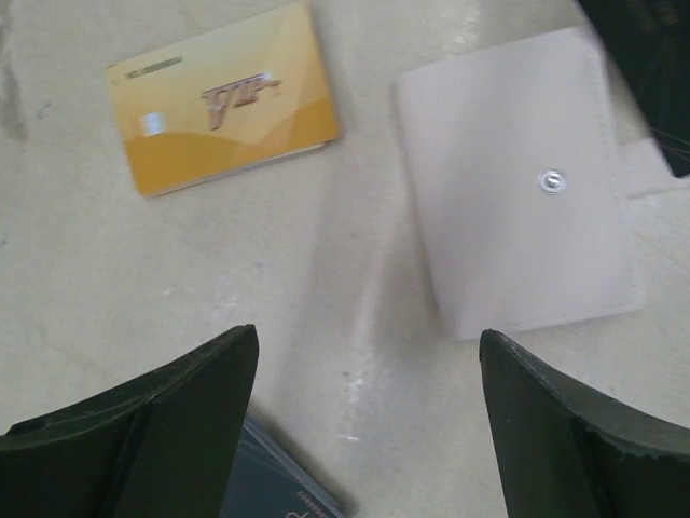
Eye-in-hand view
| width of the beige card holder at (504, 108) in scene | 79 mm |
